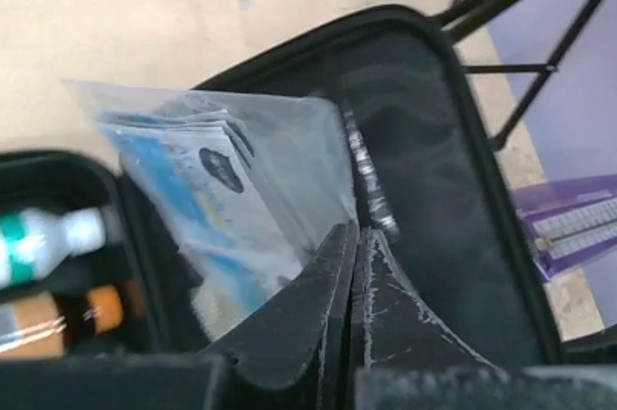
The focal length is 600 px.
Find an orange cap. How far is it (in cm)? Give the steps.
Pixel: (103, 297)
Edge pixels: (101, 286), (111, 329)
Apparent size = sqrt((111 - 101)**2 + (329 - 286)**2) = 44 px
Actual size ~ 2.9 cm
Depth = focal length * actual size / apparent size = 600 * 2.9 / 44 = 39.5 cm
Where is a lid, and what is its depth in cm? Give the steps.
Pixel: (83, 228)
Edge pixels: (79, 210), (89, 251)
Apparent size = sqrt((89 - 79)**2 + (251 - 210)**2) = 42 px
Actual size ~ 2.9 cm
Depth = focal length * actual size / apparent size = 600 * 2.9 / 42 = 41.4 cm
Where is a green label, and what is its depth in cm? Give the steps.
Pixel: (11, 225)
Edge pixels: (9, 216), (23, 282)
Apparent size = sqrt((23 - 9)**2 + (282 - 216)**2) = 67 px
Actual size ~ 4.2 cm
Depth = focal length * actual size / apparent size = 600 * 4.2 / 67 = 37.6 cm
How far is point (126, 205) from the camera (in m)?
0.369
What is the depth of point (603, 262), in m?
0.744
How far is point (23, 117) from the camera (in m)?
0.437
